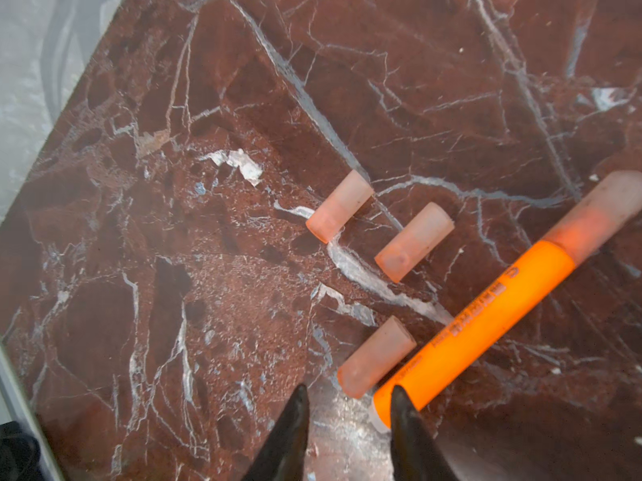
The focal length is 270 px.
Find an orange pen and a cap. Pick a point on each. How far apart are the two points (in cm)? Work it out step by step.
Orange pen: at (624, 193), depth ≈ 10.0 cm
Cap: at (431, 224), depth ≈ 11.7 cm
Gap across the image ≈ 6.7 cm
Depth gap = 11.7 − 10.0 = 1.7 cm
Distance = √(gap across the image² + depth gap²) = √(6.7² + 1.7²) = 6.9 cm
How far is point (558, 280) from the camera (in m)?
0.103
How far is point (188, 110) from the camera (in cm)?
19.7
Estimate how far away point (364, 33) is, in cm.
15.8
